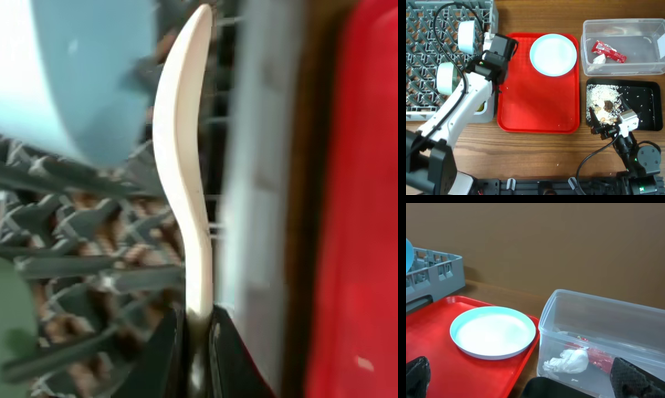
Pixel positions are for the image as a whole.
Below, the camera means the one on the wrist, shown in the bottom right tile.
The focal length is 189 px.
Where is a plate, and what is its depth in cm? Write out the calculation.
Pixel: (493, 332)
Opposite edges: (449, 333), (535, 333)
Span in the image = 535 - 449 = 86 px
Real span ≈ 17.9 cm
Depth = focal length * real span / span in the image = 189 * 17.9 / 86 = 39.3 cm
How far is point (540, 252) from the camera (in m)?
0.579
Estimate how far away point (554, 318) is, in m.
0.433
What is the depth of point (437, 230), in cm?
68.6
